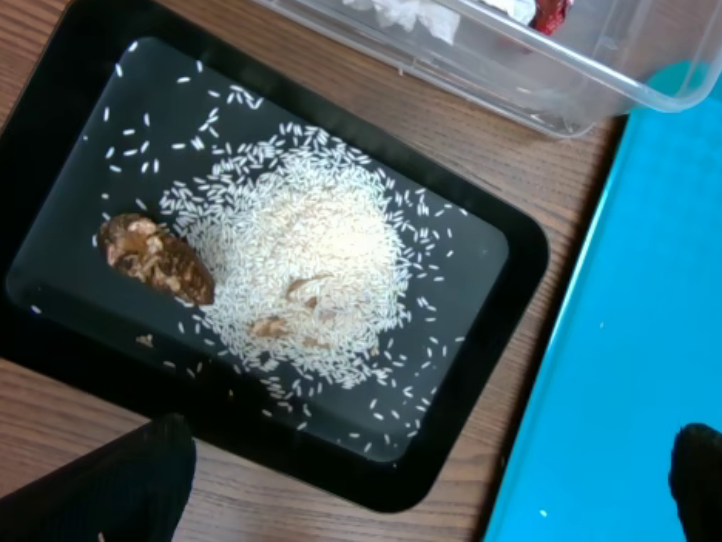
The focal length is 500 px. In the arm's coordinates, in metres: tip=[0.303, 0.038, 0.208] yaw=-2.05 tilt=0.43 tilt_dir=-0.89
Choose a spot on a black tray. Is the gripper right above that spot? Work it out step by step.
Black tray: at (33, 203)
Spot straight below the gripper: (370, 298)
Offset right in the picture ≈ -0.177 m
Offset up in the picture ≈ 0.053 m
Picture right, in the arm's axes = (cos(yaw), sin(yaw)) = (cos(-2.05), sin(-2.05)) = (-0.461, -0.887)
Picture up, in the arm's axes = (-sin(yaw), cos(yaw)) = (0.887, -0.461)
Move = offset right · picture right + offset up · picture up = -0.177 · (-0.461, -0.887) + 0.053 · (0.887, -0.461) = (0.129, 0.133) m
Target = tip + move = (0.303, 0.038) + (0.129, 0.133) = (0.432, 0.171) m
Distance to move = √(0.129² + 0.133²) = 0.185 m
Lined up (within 0.02 m)? 0.185 ≥ 0.02, so no
